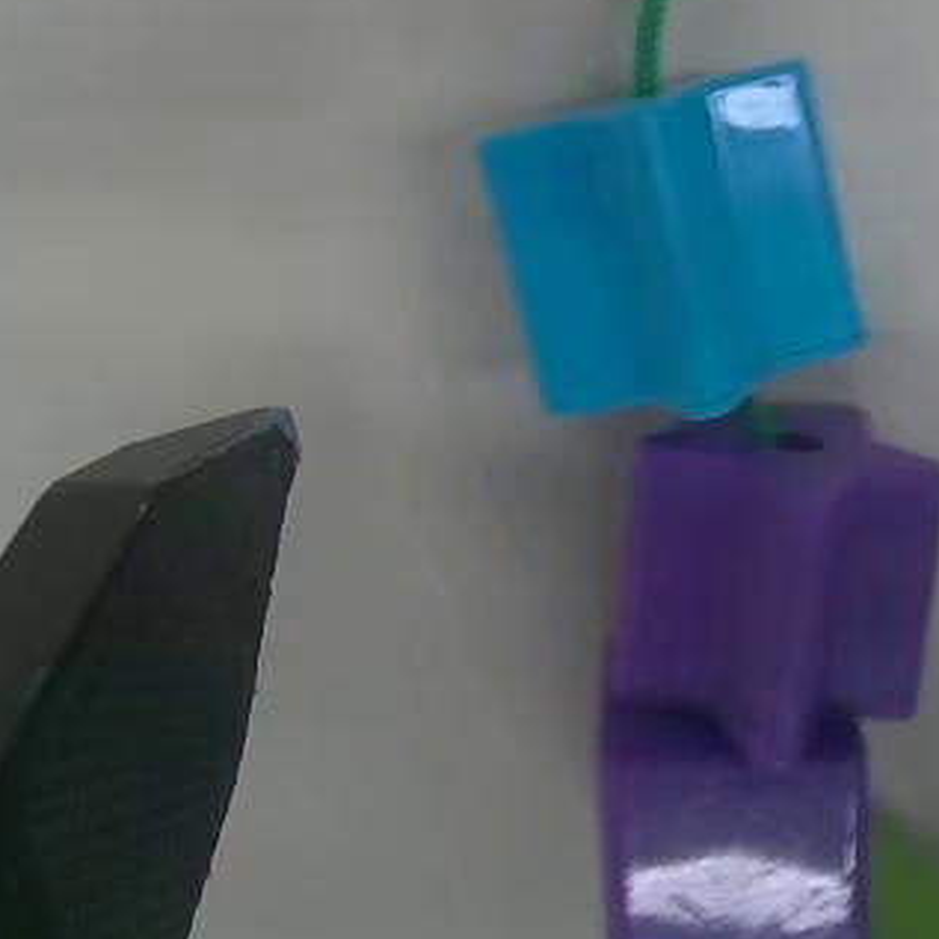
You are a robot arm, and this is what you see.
Can you tell whether the blue block near (667,223) is broader than 0.07m? (yes/no)
=> no
